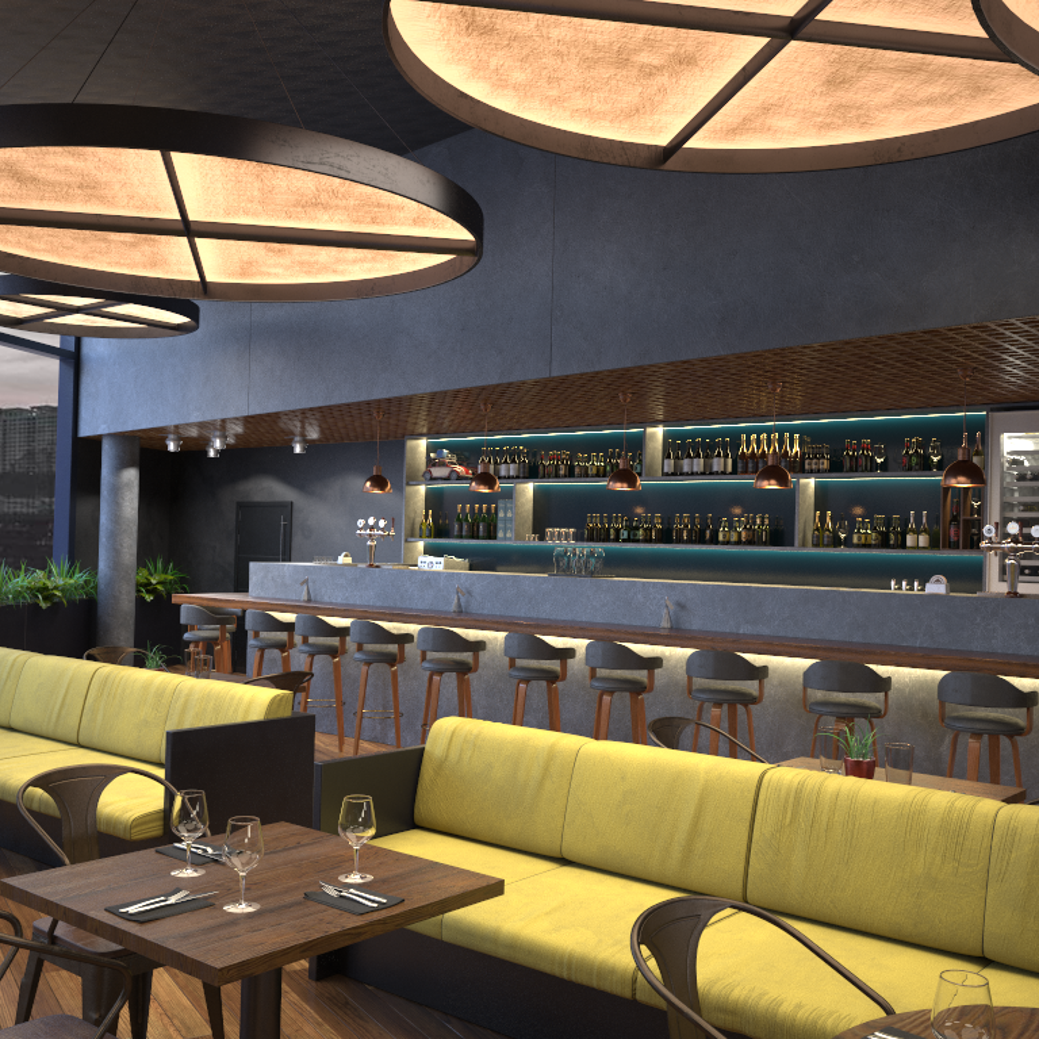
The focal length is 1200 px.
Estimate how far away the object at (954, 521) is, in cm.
876.1
